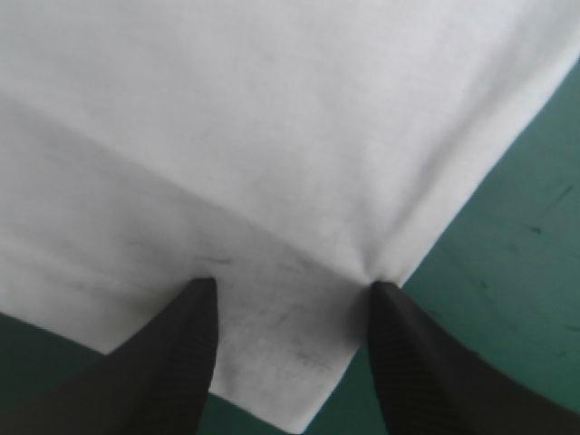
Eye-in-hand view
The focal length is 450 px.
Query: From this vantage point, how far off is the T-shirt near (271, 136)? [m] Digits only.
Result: 0.097
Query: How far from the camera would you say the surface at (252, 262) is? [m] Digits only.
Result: 0.112
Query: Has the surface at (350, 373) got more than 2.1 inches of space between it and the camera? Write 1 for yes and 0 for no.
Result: 1
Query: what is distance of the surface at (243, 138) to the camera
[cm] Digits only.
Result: 9.8
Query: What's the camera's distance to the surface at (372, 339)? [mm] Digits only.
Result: 117
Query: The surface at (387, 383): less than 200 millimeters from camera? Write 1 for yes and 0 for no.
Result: 1
